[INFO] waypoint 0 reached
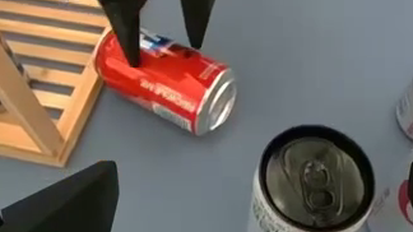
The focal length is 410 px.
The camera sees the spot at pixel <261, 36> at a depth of 452 millimeters.
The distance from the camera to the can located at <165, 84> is 349 millimeters.
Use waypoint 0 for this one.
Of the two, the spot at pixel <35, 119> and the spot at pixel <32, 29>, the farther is the spot at pixel <32, 29>.
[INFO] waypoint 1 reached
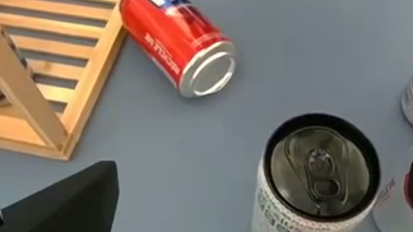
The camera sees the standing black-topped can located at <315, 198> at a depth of 189 millimeters.
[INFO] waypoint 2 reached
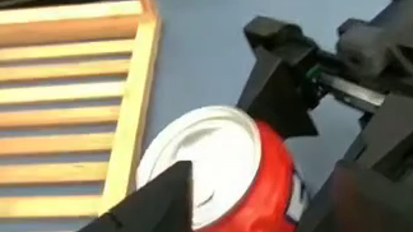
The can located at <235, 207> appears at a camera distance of 140 millimeters.
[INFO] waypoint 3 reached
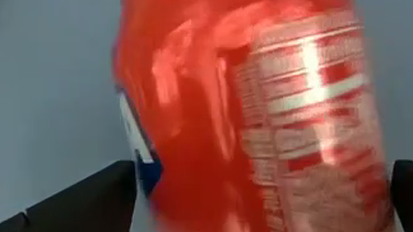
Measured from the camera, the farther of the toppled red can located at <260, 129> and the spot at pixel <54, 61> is the spot at pixel <54, 61>.
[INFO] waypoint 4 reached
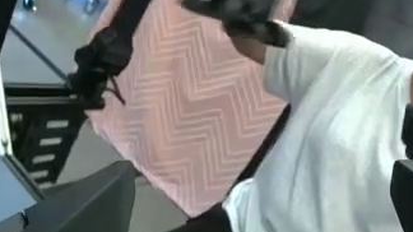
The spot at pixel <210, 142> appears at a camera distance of 1419 millimeters.
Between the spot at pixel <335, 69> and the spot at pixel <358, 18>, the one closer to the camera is the spot at pixel <335, 69>.
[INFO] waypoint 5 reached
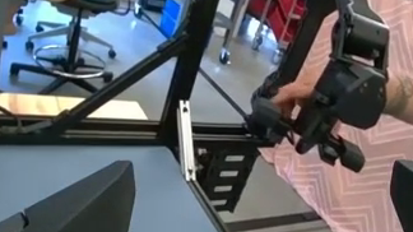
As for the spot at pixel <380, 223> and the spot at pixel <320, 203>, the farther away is the spot at pixel <320, 203>.
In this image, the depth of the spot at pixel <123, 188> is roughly 98 millimeters.
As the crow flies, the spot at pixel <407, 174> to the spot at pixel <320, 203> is 2048 millimeters.
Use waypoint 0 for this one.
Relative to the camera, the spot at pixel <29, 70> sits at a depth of 415 millimeters.
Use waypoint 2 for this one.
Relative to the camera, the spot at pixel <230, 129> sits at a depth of 158 millimeters.
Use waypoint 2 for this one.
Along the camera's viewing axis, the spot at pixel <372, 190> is 84 millimeters out.
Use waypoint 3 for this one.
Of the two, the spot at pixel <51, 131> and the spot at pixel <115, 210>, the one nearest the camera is the spot at pixel <115, 210>.
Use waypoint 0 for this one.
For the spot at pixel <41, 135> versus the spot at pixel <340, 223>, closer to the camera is the spot at pixel <340, 223>.
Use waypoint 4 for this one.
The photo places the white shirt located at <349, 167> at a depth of 557 millimeters.
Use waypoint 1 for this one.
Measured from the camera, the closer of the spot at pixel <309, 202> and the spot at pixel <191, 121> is the spot at pixel <309, 202>.
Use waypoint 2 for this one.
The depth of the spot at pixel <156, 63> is 373 millimeters.
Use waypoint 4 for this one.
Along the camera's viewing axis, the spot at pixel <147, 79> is 1575 millimeters out.
